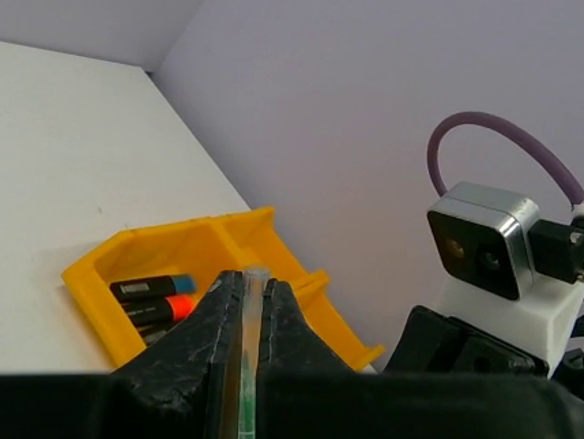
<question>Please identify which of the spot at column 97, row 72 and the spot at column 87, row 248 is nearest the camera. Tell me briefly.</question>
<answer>The nearer one is the spot at column 87, row 248.</answer>
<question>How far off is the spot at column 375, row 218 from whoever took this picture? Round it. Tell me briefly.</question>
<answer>Depth: 81 cm.</answer>
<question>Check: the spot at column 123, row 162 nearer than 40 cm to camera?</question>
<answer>Nope.</answer>
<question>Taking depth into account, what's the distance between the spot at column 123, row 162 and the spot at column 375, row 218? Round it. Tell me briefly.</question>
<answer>Somewhere around 37 cm.</answer>
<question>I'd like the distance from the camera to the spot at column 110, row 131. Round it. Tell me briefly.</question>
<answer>That's 74 cm.</answer>
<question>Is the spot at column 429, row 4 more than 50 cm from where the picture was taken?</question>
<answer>Yep.</answer>
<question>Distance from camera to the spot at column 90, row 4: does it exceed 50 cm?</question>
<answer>Yep.</answer>
